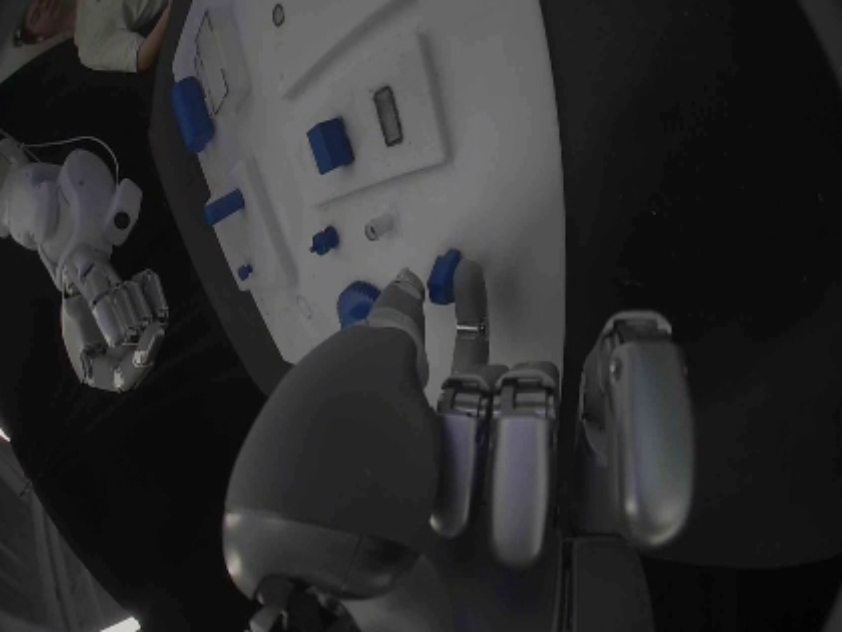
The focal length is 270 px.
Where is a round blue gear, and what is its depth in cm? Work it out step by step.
Pixel: (355, 301)
Edges: (340, 324), (368, 283)
Size in the image = √((368 − 340)² + (324 − 283)²) = 50 px
Real size ≈ 3.7 cm
Distance = focal length × real size / size in the image = 270 × 3.7 / 50 = 20.0 cm
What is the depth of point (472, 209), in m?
0.131
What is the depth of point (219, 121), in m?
0.200
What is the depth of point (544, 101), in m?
0.089
